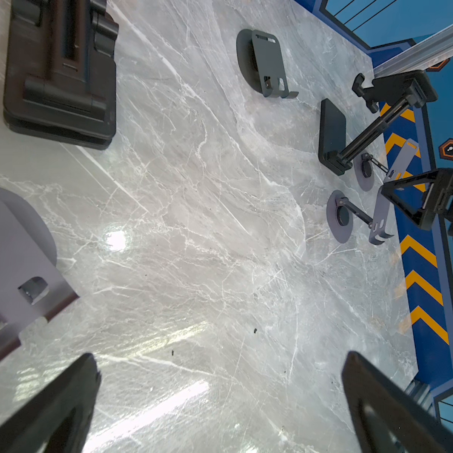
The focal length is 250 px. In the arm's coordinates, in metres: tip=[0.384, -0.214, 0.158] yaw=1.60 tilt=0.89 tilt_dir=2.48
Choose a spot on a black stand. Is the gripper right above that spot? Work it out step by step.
Black stand: at (404, 90)
Going straight down, the gripper lands at: (114, 316)
Gap right in the picture ~ 0.328 m
Gap up in the picture ~ 0.260 m
Picture right, in the arm's axes = (cos(yaw), sin(yaw)) = (cos(1.60), sin(1.60)) = (-0.029, 1.000)
Picture up, in the arm's axes = (-sin(yaw), cos(yaw)) = (-1.000, -0.029)
Move = gap right * picture right + gap up * picture up = 0.328 * (-0.029, 1.000) + 0.260 * (-1.000, -0.029) = (-0.270, 0.320) m
New position = tip + move = (0.384, -0.214) + (-0.270, 0.320) = (0.114, 0.106) m
Length of the move = sqrt((-0.270)**2 + 0.320**2) = 0.419 m
Lined up (within 0.02 m)? 0.419 >= 0.02, so no
